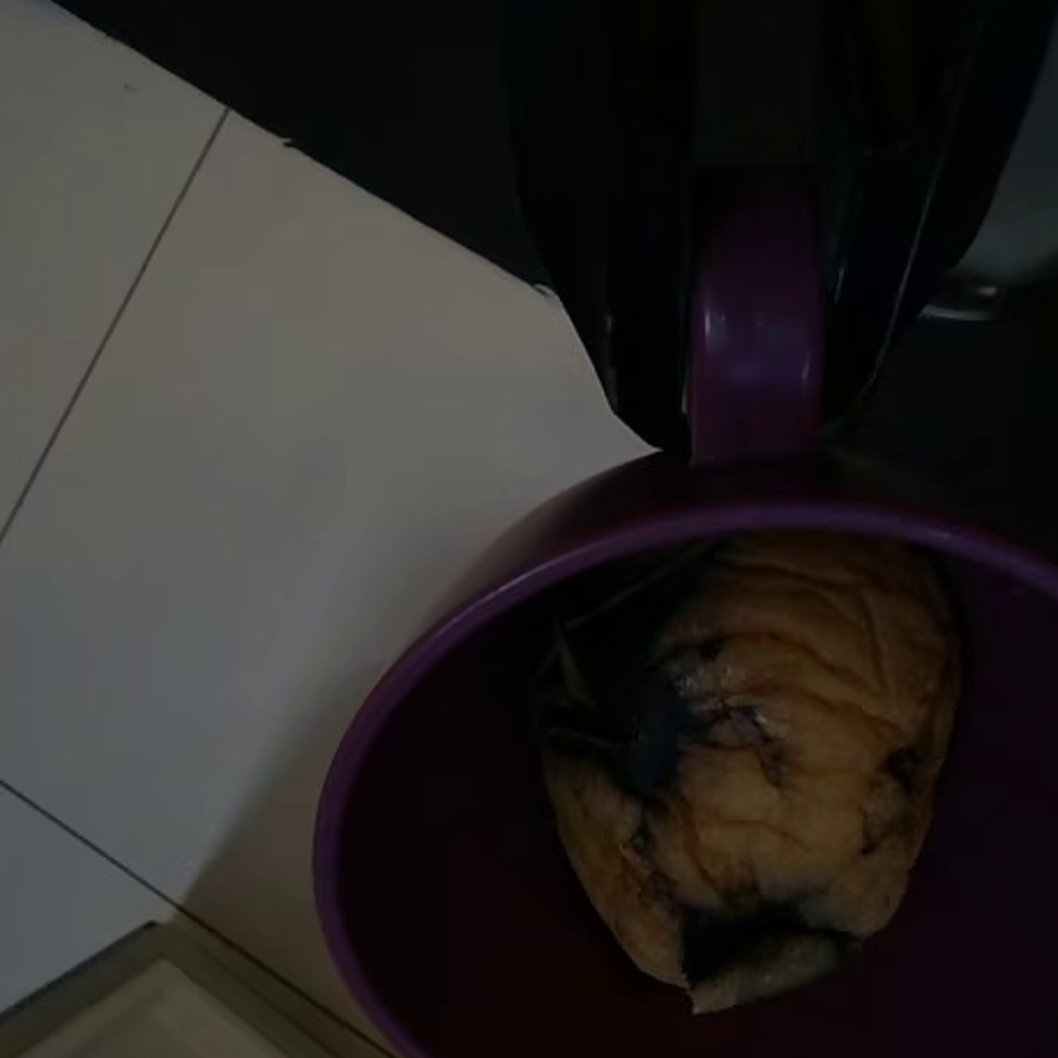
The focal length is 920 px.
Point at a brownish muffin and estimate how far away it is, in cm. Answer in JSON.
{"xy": [750, 720], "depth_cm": 12.6}
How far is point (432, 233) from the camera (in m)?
0.626
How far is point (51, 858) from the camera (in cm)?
65.5
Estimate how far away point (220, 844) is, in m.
0.650
